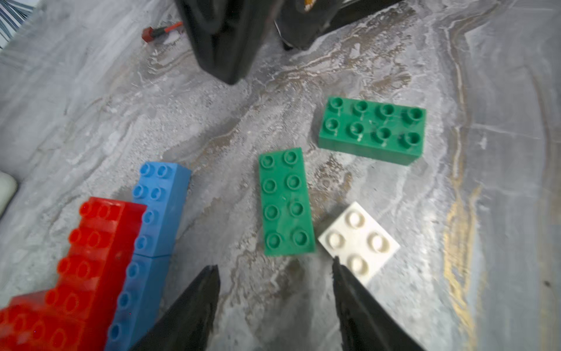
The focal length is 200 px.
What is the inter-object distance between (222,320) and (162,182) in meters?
0.100

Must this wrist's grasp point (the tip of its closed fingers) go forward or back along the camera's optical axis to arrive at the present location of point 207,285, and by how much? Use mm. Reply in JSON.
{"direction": "back", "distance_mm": 17}

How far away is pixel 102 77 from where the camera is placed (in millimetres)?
228

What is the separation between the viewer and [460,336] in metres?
0.106

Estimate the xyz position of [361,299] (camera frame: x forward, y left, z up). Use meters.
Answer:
(0.071, -0.031, -0.045)

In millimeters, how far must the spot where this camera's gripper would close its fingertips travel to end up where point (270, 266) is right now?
41

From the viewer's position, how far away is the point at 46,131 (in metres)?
0.221

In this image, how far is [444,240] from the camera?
11.9cm

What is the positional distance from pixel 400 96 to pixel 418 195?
0.231 ft

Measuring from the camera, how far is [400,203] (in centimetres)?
12.9

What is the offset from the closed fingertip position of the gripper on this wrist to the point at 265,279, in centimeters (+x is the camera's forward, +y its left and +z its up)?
(3.7, 0.8, -2.1)

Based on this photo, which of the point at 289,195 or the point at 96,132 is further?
the point at 96,132

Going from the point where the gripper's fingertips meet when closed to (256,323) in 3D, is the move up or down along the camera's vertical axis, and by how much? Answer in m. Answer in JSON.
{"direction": "down", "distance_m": 0.044}

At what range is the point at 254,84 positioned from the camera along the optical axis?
180 millimetres

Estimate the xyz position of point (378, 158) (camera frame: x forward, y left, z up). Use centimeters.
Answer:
(13.6, -7.1, 0.5)

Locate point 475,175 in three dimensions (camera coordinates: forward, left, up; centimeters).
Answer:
(12.5, -12.7, -0.5)

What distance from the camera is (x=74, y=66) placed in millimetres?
248

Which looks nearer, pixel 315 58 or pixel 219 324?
pixel 219 324

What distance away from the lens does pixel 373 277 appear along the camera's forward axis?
4.75 inches

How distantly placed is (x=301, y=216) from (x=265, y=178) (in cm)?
3.3

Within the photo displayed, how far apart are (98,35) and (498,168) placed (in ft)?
1.407

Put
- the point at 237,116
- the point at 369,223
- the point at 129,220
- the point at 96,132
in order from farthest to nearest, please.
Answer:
the point at 96,132 > the point at 237,116 > the point at 129,220 > the point at 369,223

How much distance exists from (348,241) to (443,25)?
18.2 centimetres

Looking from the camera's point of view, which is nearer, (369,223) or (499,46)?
(369,223)

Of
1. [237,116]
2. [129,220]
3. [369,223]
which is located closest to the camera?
[369,223]

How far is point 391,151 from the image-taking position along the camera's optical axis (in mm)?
123

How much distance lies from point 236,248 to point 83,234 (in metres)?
0.098
